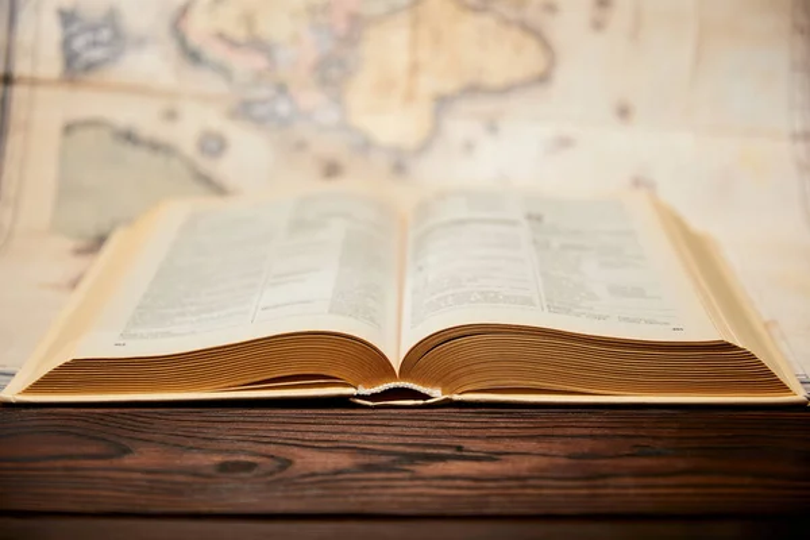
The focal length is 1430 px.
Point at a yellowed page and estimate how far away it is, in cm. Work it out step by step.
Location: (257, 276)
Endpoints: (78, 343), (397, 249)
Apparent size = sqrt((397 - 78)^2 + (343 - 249)^2) = 333 px
True size: about 17.0 cm
Distance from the camera = focal length * true size / apparent size = 1430 * 17.0 / 333 = 73.0 cm
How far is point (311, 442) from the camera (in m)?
0.651
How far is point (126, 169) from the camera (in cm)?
88.2
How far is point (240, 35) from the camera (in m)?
0.901
